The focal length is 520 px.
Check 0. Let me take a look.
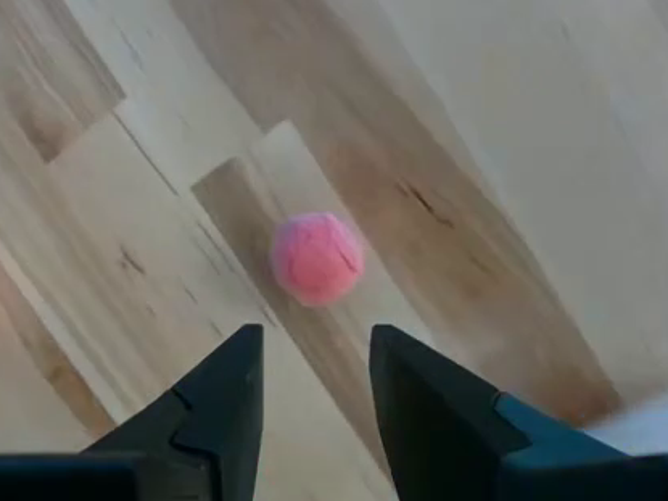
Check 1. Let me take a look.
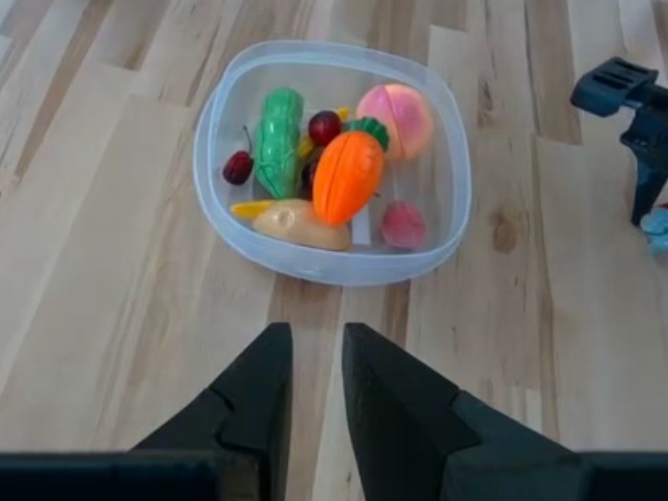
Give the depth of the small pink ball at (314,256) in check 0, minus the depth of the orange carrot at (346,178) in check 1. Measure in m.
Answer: -0.130 metres
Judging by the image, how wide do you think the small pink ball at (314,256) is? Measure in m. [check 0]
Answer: approx. 0.032 metres
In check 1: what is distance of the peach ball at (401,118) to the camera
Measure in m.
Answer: approx. 0.338 metres
